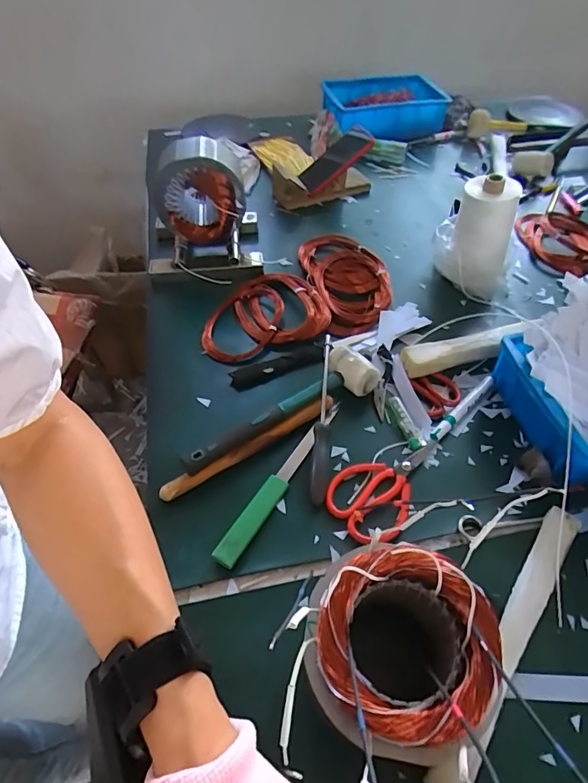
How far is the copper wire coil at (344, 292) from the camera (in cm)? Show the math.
Opposite edges: (326, 234), (368, 331)
Physical size ≈ 18.1 cm
Size in pixels = √((368 − 326)² + (331 − 234)²) = 106 px
Focal length ≈ 460 px
Depth = focal length × physical size ÷ size in pixels = 460 × 18.1 ÷ 106 = 78.5 cm
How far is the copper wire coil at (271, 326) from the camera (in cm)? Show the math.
Opposite edges: (200, 342), (323, 299)
Physical size ≈ 20.9 cm
Size in pixels = √((323 − 200)² + (342 − 299)²) = 130 px
Depth = focal length × physical size ÷ size in pixels = 460 × 20.9 ÷ 130 = 74.0 cm
